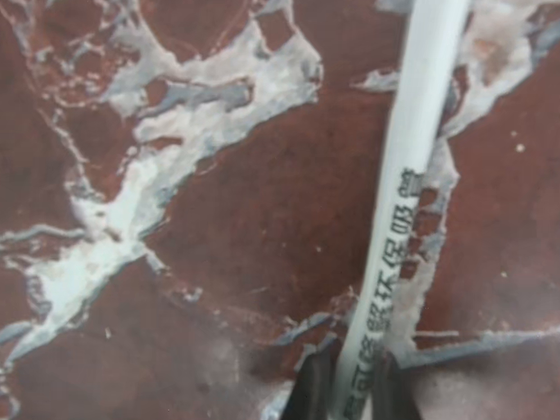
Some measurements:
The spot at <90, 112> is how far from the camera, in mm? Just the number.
100
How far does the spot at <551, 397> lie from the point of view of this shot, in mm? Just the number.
92
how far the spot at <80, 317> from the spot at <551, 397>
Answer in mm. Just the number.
124
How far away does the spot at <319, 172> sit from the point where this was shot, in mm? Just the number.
91
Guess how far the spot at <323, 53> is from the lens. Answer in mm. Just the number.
84
